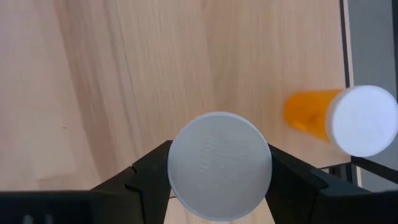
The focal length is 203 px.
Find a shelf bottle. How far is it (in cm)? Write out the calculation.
Position in the image: (348, 118)
Opposite edges: (340, 90), (340, 148)
Apparent size = 148 − 90 = 58 px
True size ≈ 3.8 cm
Distance from the camera = focal length × true size / apparent size = 203 × 3.8 / 58 = 13.3 cm
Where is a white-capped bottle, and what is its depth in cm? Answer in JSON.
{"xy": [219, 165], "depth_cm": 8.6}
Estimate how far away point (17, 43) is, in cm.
21.0
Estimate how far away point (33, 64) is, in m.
0.213
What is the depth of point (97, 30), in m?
0.213
